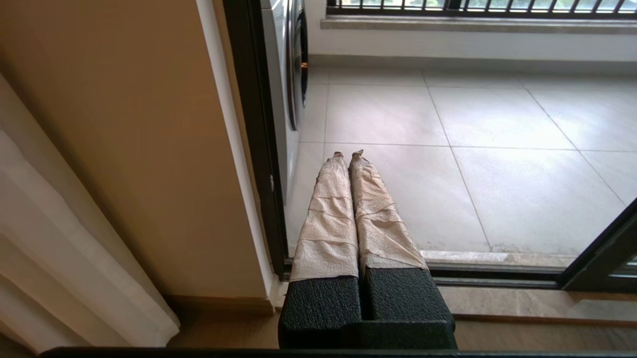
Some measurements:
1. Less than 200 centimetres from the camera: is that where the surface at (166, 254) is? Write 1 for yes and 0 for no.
1
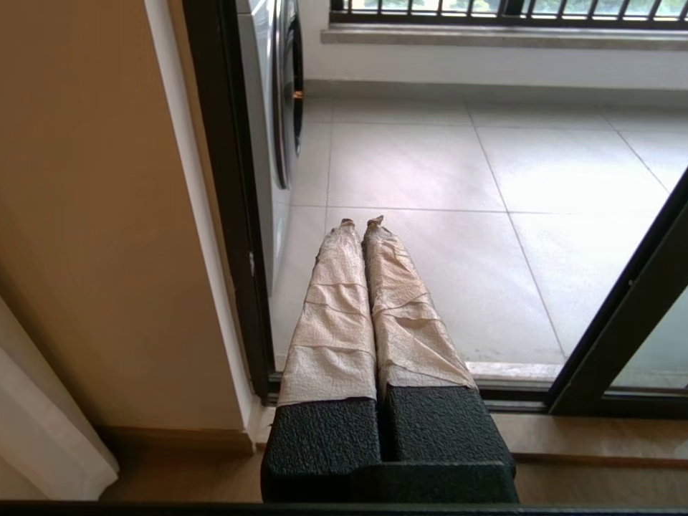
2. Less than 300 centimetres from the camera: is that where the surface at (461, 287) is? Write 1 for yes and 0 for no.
1
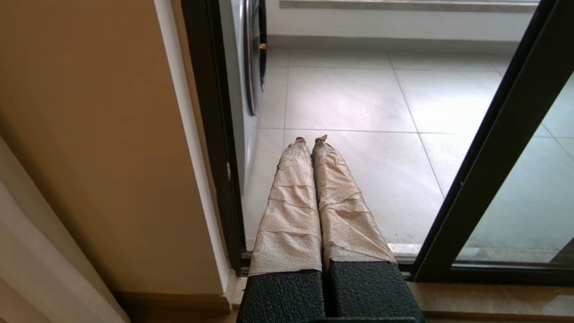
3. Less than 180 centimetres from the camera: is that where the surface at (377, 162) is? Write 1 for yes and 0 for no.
1
